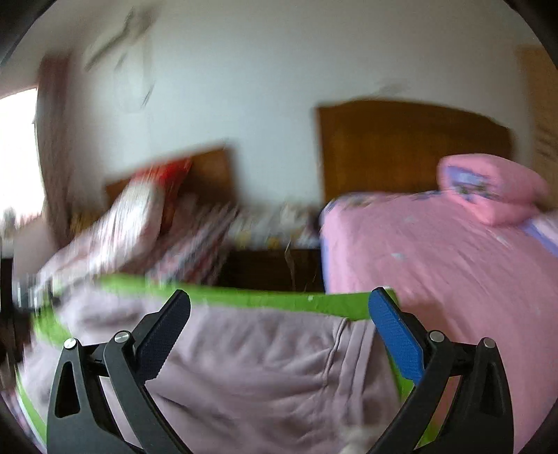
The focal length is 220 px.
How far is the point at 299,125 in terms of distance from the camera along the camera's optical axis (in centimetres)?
131.5

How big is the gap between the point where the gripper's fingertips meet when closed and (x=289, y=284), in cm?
124.5

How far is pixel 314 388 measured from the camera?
22.0 cm

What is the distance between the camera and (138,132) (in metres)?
1.44

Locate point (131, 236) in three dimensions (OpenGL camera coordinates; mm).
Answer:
(-826, -31, -1001)

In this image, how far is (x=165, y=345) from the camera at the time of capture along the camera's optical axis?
76 millimetres

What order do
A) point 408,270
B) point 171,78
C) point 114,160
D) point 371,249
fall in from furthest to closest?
point 114,160
point 171,78
point 371,249
point 408,270

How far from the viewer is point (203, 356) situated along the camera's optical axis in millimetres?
283

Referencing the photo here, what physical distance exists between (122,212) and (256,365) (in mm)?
1444

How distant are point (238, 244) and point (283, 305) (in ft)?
2.86

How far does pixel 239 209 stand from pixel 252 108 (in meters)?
0.72

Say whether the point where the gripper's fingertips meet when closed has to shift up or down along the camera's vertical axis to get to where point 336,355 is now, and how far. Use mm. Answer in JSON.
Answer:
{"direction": "down", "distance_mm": 140}

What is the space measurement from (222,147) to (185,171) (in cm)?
33.1

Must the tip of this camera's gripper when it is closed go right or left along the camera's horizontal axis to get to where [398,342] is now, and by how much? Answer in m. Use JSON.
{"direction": "right", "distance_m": 0.050}

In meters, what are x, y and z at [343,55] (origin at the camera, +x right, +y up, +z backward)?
(0.431, 1.179, -1.038)

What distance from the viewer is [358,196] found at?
45.71 inches

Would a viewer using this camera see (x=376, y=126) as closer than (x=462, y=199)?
No

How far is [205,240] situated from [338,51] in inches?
58.86

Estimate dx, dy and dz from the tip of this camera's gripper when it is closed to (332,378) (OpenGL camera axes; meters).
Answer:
(0.068, -0.157, -0.101)

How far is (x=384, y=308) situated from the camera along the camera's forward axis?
0.299ft

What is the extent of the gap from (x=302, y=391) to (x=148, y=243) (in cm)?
115.3

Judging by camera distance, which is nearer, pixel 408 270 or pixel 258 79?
pixel 408 270

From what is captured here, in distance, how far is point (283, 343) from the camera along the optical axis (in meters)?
0.30

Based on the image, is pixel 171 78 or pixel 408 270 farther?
pixel 171 78

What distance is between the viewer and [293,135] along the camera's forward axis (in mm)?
1350

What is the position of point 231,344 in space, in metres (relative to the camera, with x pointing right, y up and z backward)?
(-0.076, -0.179, -0.302)

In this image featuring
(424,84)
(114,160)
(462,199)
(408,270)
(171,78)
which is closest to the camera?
(408,270)
